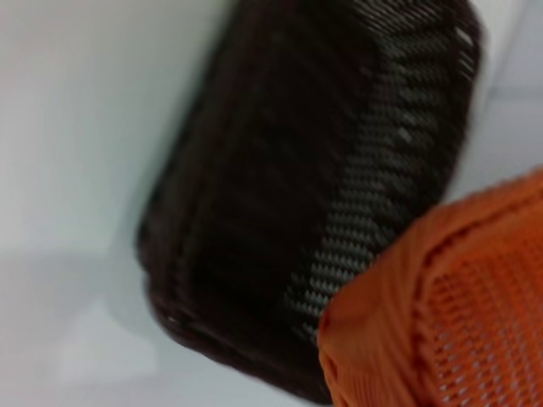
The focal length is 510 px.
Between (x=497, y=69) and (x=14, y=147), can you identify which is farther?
(x=497, y=69)

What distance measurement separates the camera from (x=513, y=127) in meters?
0.493

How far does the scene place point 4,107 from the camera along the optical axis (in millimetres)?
244

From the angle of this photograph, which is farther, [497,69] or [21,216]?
[497,69]

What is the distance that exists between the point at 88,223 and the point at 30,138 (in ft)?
0.169

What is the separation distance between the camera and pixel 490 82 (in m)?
0.503

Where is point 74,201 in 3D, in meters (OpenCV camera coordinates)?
(-0.106, -0.002, 0.270)

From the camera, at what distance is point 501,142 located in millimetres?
496

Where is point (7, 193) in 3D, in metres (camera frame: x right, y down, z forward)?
(-0.131, -0.005, 0.252)

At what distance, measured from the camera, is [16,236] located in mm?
254

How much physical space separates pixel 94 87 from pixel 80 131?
24 mm

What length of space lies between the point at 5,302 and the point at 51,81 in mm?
111

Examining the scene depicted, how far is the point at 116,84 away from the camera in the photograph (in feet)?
0.898

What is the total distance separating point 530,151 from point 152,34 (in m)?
0.367

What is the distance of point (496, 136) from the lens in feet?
1.639

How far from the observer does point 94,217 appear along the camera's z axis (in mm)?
277

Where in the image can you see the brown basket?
[288, 187]
